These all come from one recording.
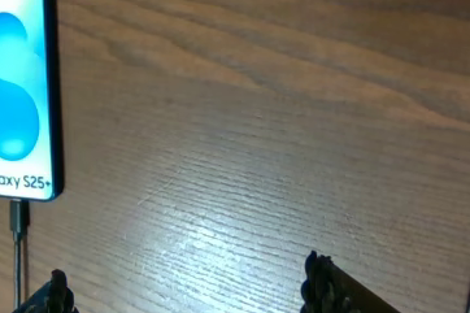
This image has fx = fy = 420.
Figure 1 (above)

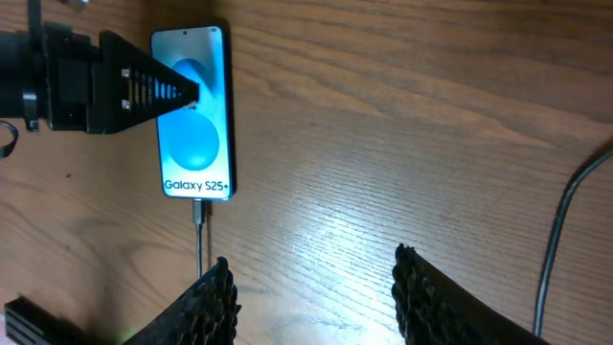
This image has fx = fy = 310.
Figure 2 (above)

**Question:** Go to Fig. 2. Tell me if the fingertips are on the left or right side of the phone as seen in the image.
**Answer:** right

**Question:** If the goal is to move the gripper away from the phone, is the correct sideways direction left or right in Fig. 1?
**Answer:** right

